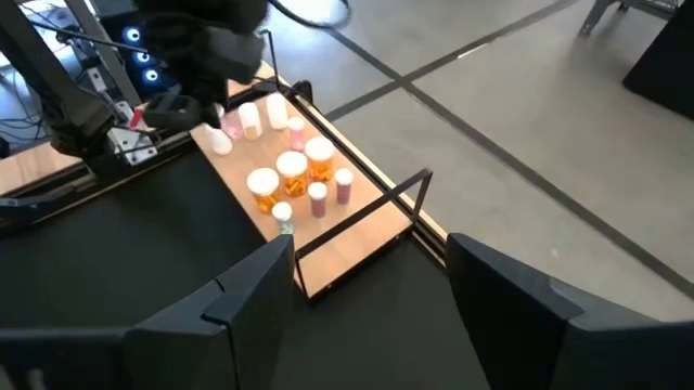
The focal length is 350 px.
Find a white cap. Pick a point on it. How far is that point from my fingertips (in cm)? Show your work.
Where the fingertips would meet: pixel (379, 255), depth ≈ 10.9 cm
White cap: pixel (264, 178), depth ≈ 51.6 cm
Forward = object depth - fingertip depth = 51.6 - 10.9 = 40.7 cm
Right of the fingertips ≈ -12.9 cm
Down from the fingertips ≈ -4.3 cm
Total distance = √(forward² + right² + down²) = √(40.7² + (-12.9)² + (-4.3)²) = 42.9 cm
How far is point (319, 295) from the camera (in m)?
0.507
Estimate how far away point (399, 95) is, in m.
2.178
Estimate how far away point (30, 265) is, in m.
0.575
